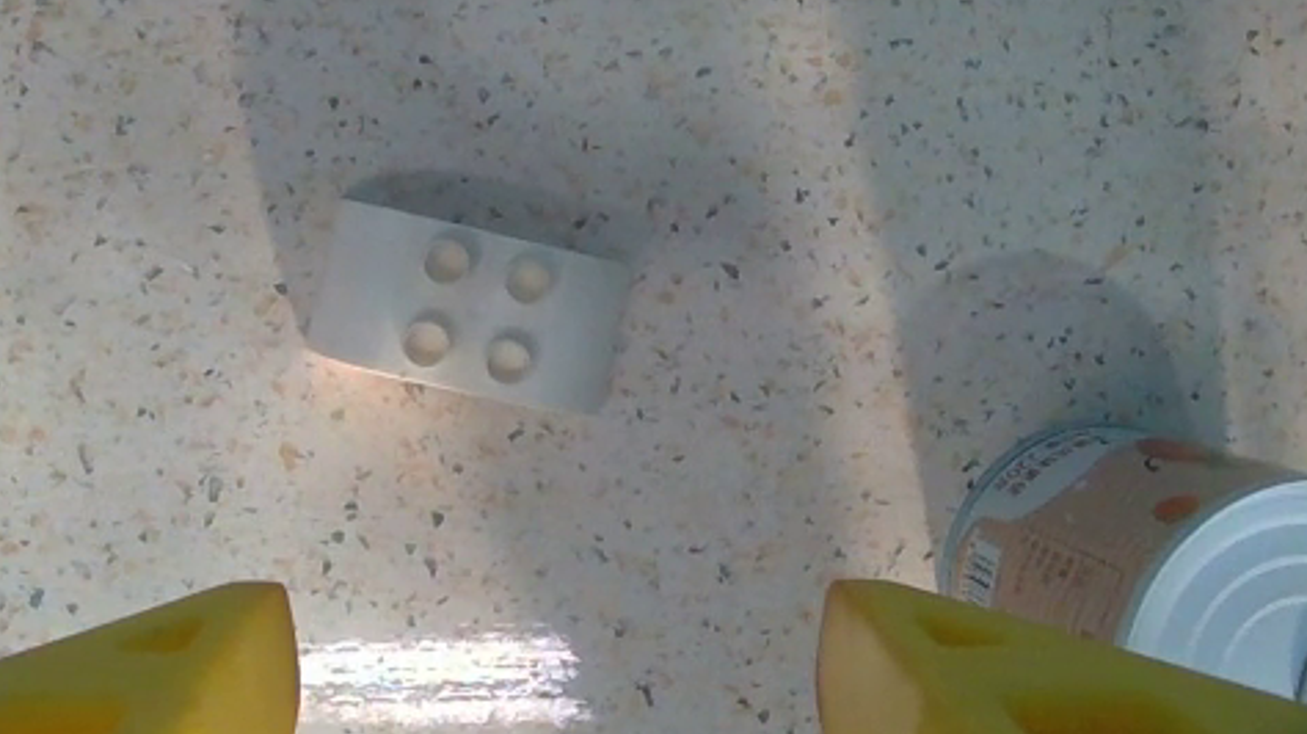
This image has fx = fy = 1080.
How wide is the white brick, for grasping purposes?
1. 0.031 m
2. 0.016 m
1.
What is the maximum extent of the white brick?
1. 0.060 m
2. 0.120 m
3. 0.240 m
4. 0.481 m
1.
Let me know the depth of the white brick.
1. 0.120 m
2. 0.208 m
2.
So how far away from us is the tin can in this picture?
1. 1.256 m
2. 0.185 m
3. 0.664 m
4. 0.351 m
2.
